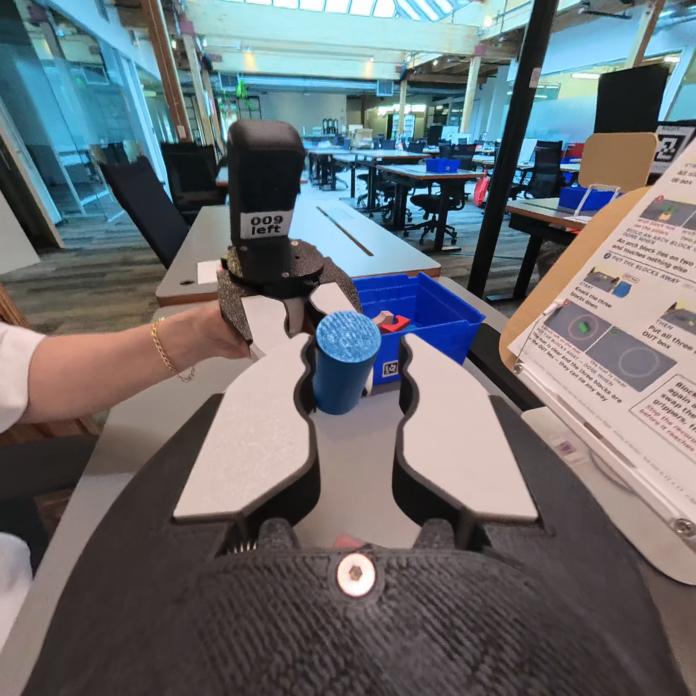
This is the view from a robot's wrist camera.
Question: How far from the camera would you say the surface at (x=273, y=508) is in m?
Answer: 0.066

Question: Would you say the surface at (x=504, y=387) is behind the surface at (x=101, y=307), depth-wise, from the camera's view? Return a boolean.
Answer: False

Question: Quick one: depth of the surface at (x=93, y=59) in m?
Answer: 4.670

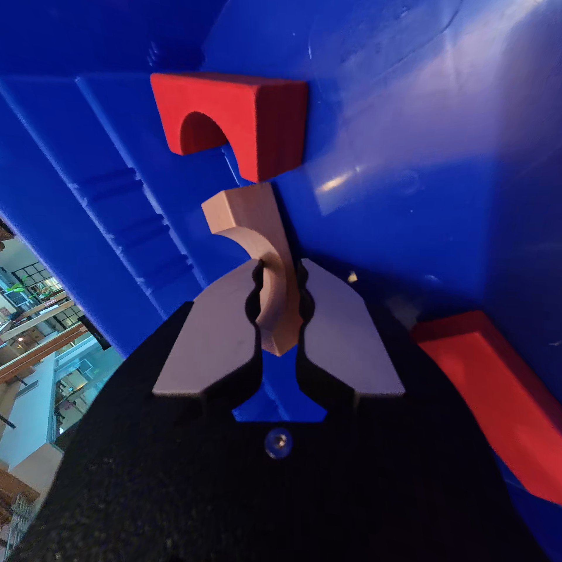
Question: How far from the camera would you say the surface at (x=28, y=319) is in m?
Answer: 4.380

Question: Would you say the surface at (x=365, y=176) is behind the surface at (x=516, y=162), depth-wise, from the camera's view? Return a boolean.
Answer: True

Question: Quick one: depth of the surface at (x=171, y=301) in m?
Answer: 0.124

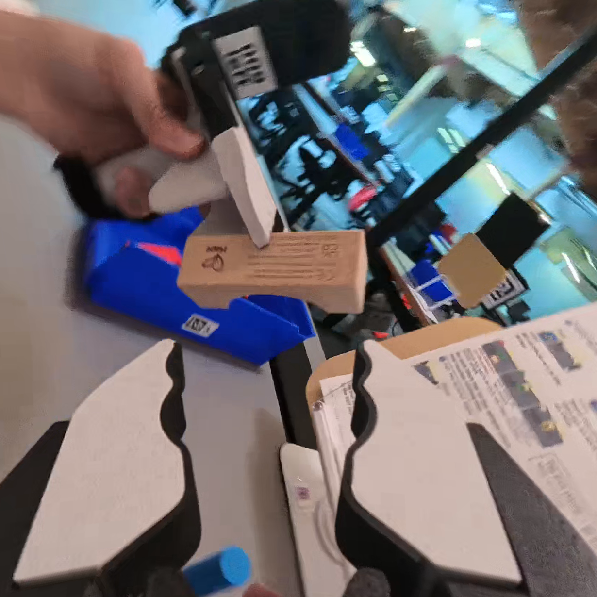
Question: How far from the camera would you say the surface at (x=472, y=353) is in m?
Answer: 0.447

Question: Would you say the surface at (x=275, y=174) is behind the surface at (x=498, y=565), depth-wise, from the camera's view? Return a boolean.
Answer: True

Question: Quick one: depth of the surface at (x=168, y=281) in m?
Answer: 0.421

